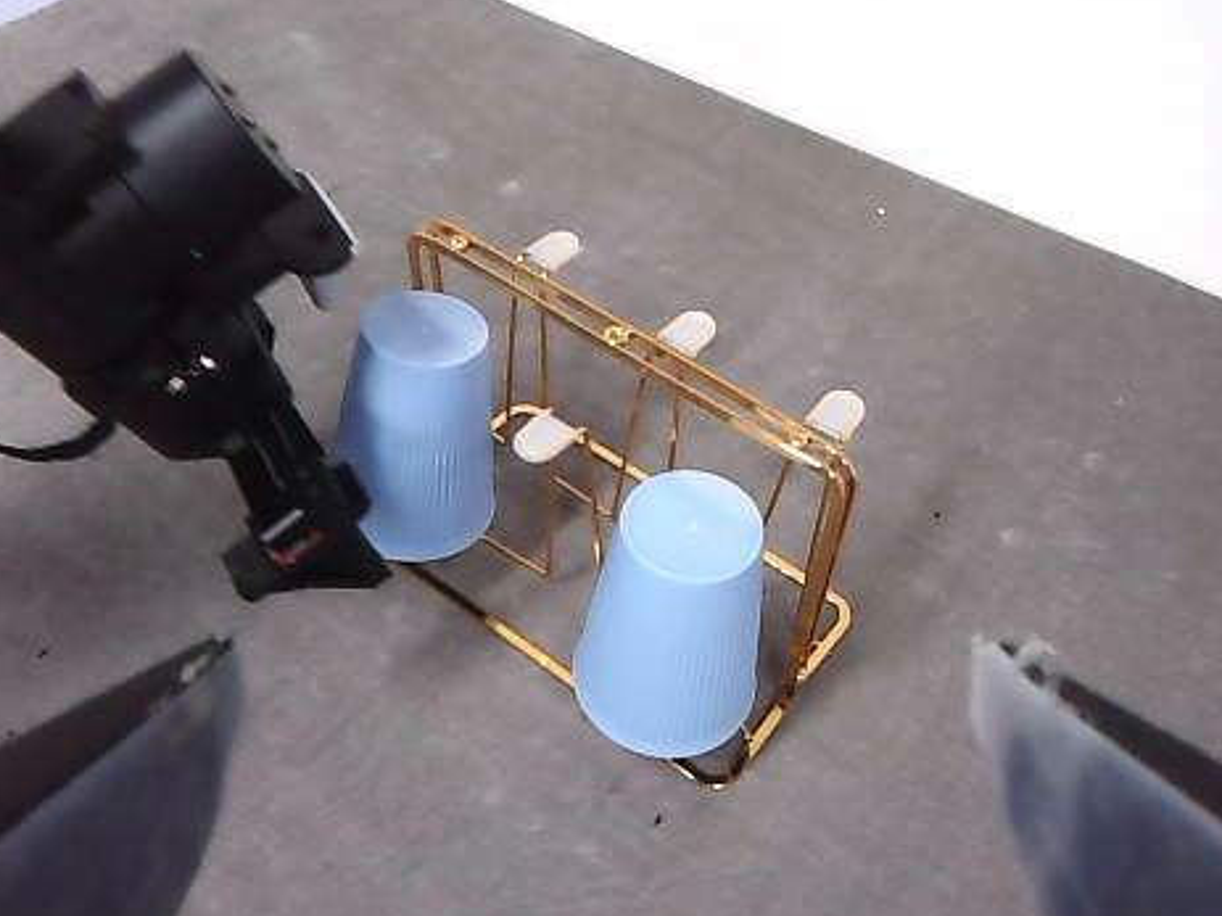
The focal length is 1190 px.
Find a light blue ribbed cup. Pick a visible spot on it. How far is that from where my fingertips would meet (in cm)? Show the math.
Where the fingertips would meet: at (642, 725), depth ≈ 12.3 cm
Light blue ribbed cup: at (669, 648), depth ≈ 45.8 cm
Ahead = object depth - fingertip depth = 45.8 - 12.3 = 33.5 cm
Right of the fingertips ≈ 1.3 cm
Down from the fingertips ≈ 5.1 cm
Distance = √(ahead² + right² + down²) = √(33.5² + 1.3² + 5.1²) = 33.9 cm
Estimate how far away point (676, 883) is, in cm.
51.0
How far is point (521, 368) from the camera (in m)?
0.704
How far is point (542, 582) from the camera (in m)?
0.606
